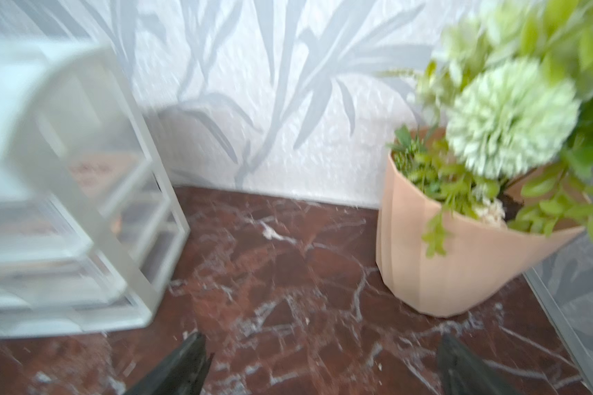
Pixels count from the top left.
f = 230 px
Q: move needed by the fingertips to reach the postcards at [97, 168], gripper frame
A rough figure will do.
A: left 9 inches, up 1 inch, forward 7 inches
